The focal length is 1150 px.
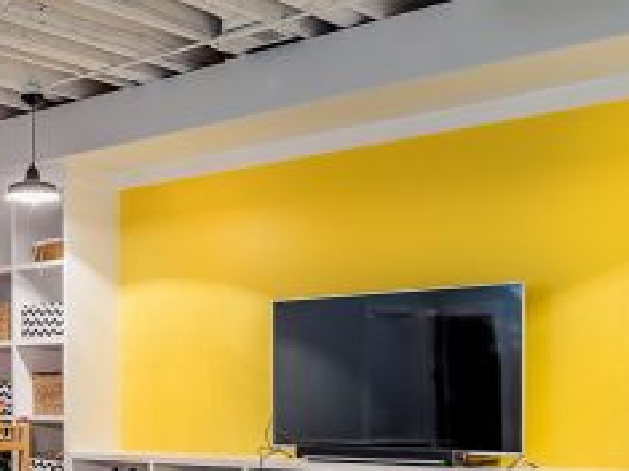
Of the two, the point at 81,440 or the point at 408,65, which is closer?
the point at 408,65

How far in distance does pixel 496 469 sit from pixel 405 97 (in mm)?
1711

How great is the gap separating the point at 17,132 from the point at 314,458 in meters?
2.65

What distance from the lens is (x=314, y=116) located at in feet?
18.7

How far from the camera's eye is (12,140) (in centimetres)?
672

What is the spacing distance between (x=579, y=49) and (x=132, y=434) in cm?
334

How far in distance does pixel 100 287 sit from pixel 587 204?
9.16ft

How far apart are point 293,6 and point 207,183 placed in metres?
1.72

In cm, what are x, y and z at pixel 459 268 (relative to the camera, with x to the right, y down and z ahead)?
(67, 17, 564)

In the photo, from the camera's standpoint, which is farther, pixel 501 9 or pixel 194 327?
pixel 194 327

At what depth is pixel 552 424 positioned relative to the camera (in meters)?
5.30

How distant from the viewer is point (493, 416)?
201 inches

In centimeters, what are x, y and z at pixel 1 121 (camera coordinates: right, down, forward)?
(-187, -69, 679)

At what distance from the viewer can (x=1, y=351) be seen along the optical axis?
7.10 metres

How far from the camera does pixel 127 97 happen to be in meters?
6.15

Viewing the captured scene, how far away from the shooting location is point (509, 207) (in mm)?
5528

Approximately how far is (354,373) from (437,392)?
465mm

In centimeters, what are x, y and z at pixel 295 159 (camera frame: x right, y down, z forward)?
(-11, -40, 621)

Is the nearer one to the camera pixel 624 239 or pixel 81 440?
pixel 624 239

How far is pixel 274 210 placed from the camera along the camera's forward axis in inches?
246

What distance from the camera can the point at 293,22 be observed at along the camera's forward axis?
204 inches
